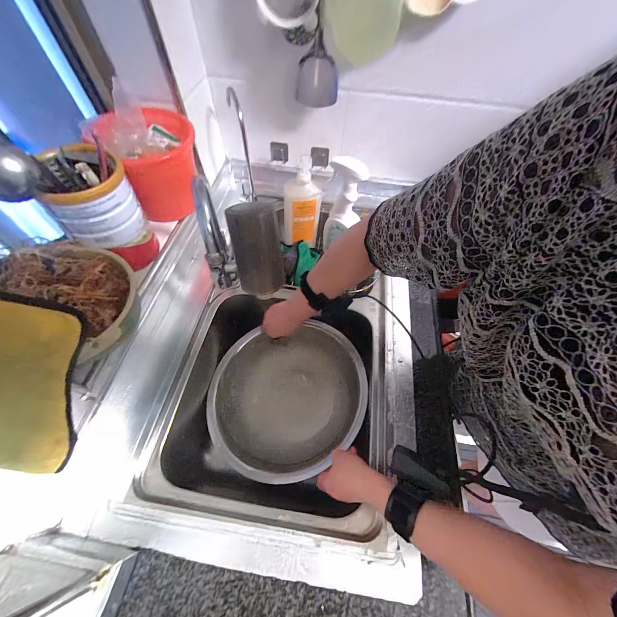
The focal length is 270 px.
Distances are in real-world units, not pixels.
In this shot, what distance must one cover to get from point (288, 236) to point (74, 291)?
491 millimetres

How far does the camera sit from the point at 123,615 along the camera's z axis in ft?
1.060

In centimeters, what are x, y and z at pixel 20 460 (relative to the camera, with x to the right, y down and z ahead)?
(-25.3, 13.4, 23.5)

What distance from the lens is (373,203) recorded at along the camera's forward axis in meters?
0.741

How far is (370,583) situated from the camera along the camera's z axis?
1.149 feet

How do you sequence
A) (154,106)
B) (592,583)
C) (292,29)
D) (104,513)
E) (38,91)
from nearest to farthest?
(592,583) < (104,513) < (292,29) < (154,106) < (38,91)

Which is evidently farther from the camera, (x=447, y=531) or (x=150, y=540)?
(x=150, y=540)

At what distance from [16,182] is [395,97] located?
0.618 m

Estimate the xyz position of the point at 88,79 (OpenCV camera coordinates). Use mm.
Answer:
(-398, -414, 484)

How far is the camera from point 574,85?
0.547 feet

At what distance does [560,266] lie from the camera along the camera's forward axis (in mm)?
208

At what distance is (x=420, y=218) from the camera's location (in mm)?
289

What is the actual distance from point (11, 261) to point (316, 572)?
0.576 m

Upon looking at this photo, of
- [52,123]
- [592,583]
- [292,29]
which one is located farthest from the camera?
[52,123]

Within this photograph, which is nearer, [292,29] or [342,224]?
[292,29]

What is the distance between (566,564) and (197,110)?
886mm

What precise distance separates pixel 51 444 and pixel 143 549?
21.8cm

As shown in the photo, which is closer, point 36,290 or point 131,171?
point 36,290

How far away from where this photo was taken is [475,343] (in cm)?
32.6

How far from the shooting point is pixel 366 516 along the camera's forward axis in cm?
39.7

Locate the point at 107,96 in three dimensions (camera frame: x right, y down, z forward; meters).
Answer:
(-0.374, -0.396, 0.498)

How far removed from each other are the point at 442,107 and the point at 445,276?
0.422m

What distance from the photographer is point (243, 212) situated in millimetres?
321
